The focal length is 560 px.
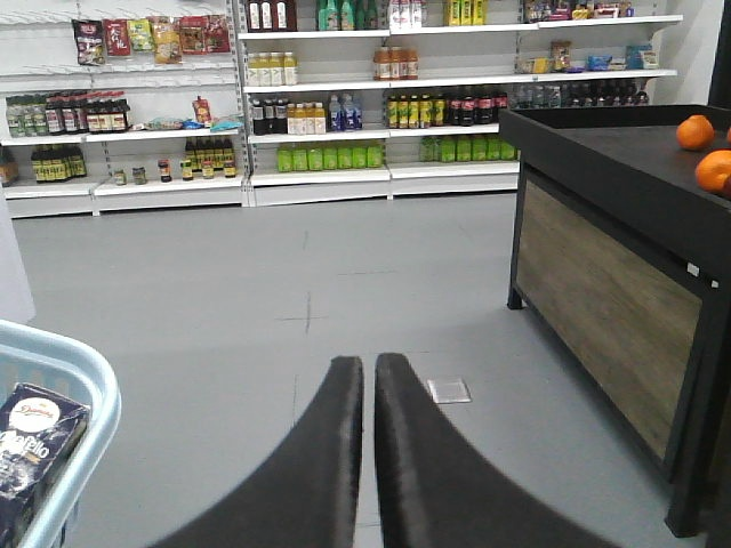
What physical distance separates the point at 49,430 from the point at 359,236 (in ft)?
9.097

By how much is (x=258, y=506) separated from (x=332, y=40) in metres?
3.911

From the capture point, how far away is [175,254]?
9.580ft

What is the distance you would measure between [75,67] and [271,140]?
4.266ft

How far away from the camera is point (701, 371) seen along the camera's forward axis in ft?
3.579

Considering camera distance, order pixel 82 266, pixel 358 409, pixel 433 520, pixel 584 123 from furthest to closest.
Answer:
1. pixel 82 266
2. pixel 584 123
3. pixel 358 409
4. pixel 433 520

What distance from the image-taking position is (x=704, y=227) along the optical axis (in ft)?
3.082

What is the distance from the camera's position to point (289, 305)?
2.326 metres

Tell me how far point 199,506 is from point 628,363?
108.4 centimetres

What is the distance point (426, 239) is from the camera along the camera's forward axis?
9.833ft

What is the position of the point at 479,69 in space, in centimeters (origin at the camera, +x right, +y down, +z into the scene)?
(79.1, -125.8, 384.4)

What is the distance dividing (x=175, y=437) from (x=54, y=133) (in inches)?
106.29

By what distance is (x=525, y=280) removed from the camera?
204.4cm

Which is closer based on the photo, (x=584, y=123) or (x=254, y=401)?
(x=254, y=401)

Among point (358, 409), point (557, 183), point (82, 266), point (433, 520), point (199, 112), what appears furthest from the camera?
point (199, 112)

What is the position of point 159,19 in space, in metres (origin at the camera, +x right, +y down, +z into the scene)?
(-1.259, -1.461, 3.549)

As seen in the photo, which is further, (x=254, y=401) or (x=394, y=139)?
(x=394, y=139)

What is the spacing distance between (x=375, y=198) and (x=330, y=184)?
12.23 inches

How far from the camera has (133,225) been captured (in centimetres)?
338.0

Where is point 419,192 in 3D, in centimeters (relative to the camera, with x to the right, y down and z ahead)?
(37.9, -41.1, 372.5)

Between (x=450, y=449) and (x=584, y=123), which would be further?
(x=584, y=123)

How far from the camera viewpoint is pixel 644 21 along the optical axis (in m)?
3.527

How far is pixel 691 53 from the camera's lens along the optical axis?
3739mm
